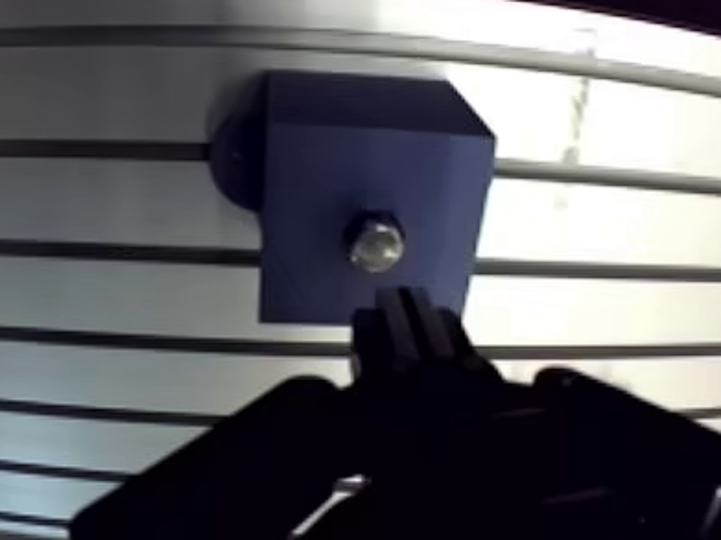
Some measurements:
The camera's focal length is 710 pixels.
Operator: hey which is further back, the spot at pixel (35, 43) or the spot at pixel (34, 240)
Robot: the spot at pixel (34, 240)
